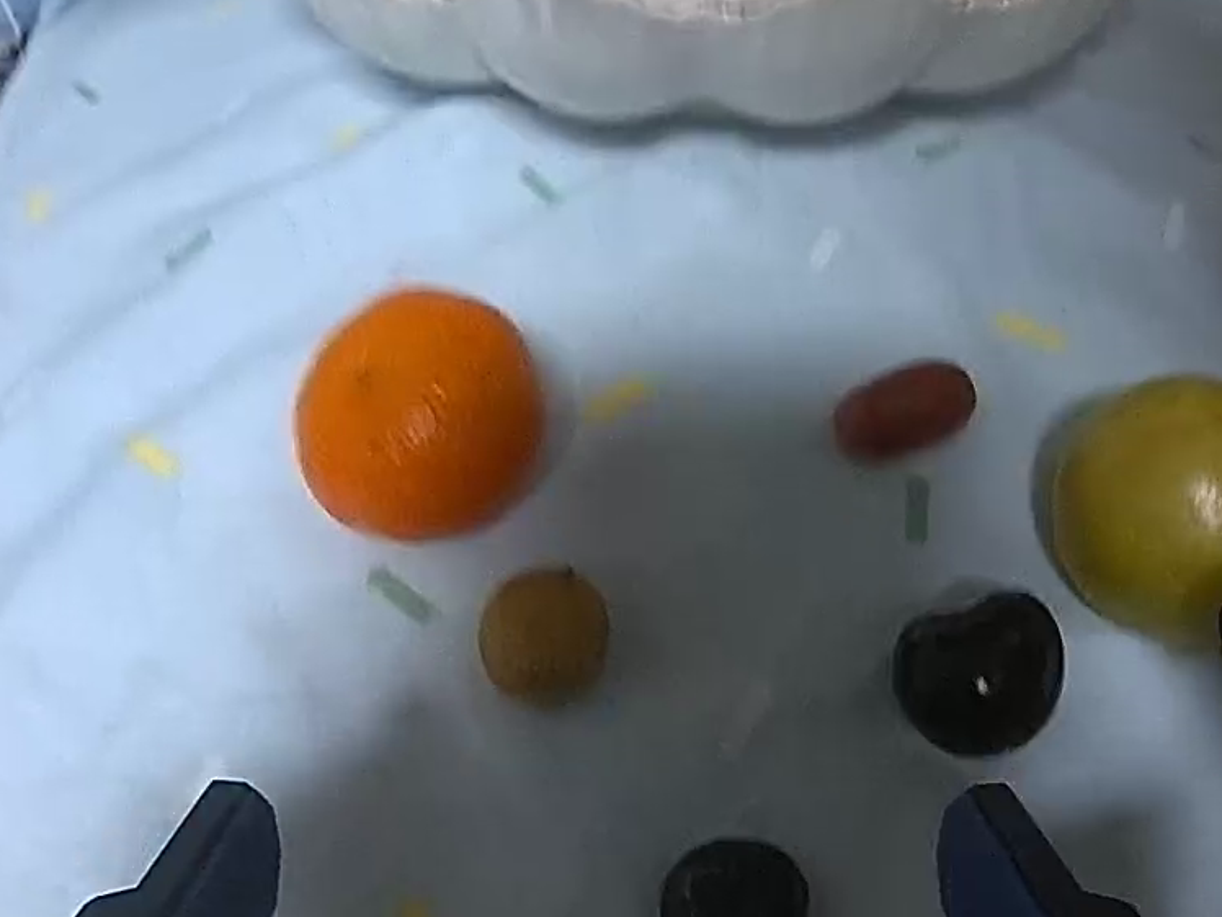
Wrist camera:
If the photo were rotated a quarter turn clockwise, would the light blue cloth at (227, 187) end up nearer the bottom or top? top
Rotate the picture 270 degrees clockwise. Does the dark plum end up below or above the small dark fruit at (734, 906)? above
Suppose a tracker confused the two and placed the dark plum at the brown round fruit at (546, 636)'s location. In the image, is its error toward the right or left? left
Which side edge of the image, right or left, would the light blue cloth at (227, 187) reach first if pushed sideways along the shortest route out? left
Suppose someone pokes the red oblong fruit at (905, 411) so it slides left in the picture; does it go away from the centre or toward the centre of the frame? toward the centre
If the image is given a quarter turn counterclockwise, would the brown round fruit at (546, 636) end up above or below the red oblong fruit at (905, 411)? below
